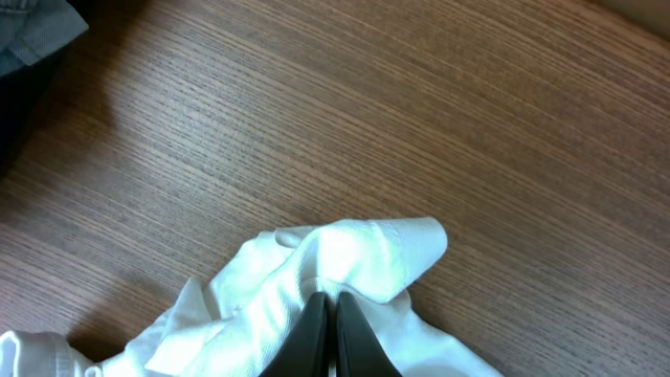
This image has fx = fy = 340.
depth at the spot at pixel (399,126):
177 mm.
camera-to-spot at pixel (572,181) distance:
175 mm.
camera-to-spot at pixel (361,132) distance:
177 mm.
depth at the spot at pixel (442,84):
177 mm.
